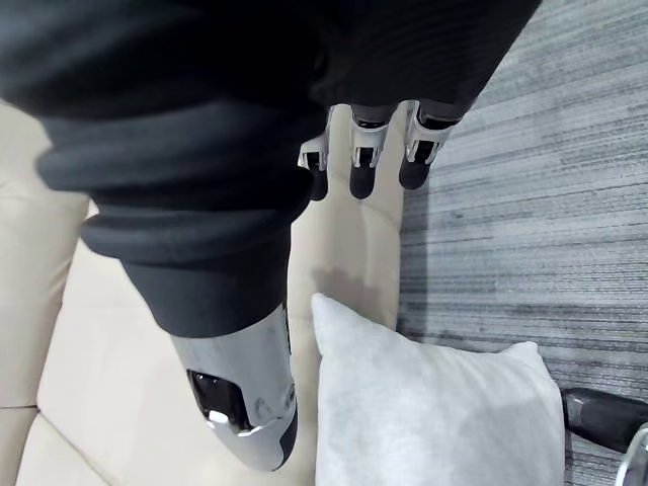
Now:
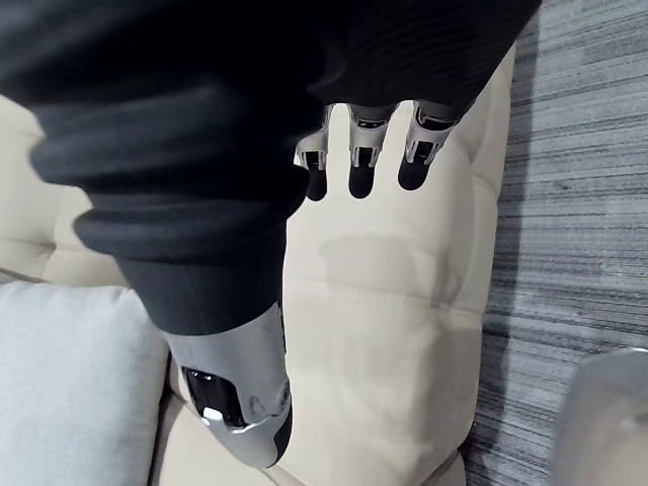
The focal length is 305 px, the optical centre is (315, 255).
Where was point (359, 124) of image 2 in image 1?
on the gripper
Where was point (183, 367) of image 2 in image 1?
on the gripper
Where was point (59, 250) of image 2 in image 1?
out of view
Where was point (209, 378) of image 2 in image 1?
on the gripper
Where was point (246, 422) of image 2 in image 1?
on the gripper
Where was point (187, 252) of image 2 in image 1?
on the gripper
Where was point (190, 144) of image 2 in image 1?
on the gripper
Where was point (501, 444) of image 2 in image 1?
hidden
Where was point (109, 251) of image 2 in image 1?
on the gripper
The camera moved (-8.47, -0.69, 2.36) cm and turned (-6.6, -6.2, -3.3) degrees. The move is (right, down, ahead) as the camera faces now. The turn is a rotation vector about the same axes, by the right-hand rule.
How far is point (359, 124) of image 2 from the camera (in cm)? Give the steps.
Same point in image 1: it moves with the camera, so can't triangulate
Depth by eye ~ 14.5 cm
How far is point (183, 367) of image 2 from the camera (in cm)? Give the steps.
Same point in image 1: it moves with the camera, so can't triangulate
Depth by eye ~ 6.9 cm
